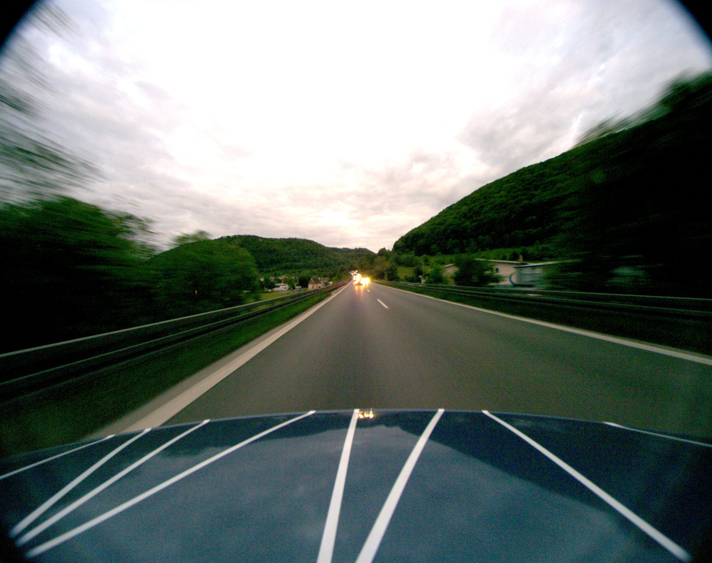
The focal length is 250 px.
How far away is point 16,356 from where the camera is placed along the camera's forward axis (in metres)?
15.4

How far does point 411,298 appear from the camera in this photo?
20.6 metres

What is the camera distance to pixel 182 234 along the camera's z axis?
20770 mm

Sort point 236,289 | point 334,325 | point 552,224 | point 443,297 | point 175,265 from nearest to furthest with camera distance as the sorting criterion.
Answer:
point 334,325 → point 552,224 → point 443,297 → point 175,265 → point 236,289

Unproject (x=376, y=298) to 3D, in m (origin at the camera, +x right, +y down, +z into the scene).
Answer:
(1.68, 1.28, 21.92)

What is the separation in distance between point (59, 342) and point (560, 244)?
30776 mm

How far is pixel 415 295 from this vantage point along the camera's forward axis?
23607 mm

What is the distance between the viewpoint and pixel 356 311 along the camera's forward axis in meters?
13.6

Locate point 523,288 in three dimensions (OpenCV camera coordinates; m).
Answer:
(21.05, 0.53, 31.59)

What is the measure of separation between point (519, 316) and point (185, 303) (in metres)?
20.7

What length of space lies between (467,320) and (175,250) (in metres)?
22.5

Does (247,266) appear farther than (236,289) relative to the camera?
No

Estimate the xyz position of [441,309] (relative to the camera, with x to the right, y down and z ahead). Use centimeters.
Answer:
(445, 133, 1334)

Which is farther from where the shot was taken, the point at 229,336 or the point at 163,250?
the point at 163,250

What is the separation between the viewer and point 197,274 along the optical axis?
1810 cm

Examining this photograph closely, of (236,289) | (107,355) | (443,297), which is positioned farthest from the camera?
(236,289)

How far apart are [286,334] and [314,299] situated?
10204mm

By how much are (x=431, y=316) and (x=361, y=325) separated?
358 centimetres

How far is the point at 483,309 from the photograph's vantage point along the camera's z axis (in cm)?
1239

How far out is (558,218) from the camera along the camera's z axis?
52.0 feet

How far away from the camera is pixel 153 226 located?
19.8 meters

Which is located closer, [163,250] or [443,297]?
[443,297]

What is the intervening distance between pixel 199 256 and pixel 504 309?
20797 millimetres
